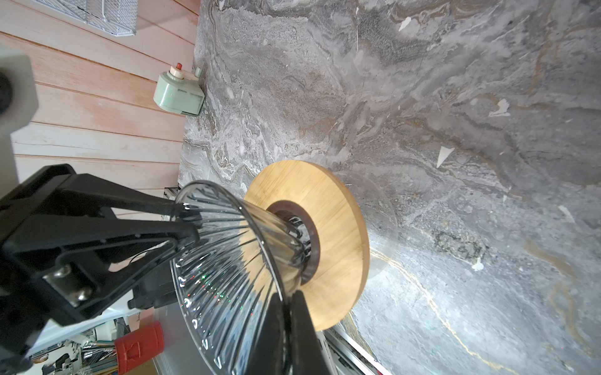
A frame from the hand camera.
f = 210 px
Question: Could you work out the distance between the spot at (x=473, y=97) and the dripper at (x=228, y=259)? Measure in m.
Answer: around 0.239 m

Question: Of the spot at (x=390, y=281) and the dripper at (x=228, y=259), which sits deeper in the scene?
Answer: the spot at (x=390, y=281)

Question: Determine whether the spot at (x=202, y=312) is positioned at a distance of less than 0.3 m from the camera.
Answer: yes

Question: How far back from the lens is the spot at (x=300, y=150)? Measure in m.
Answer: around 0.305 m

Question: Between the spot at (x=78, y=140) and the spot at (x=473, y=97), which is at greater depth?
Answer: the spot at (x=78, y=140)

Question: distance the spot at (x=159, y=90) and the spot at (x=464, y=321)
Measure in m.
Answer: around 0.571 m

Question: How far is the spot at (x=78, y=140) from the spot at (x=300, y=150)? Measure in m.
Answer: around 0.531 m

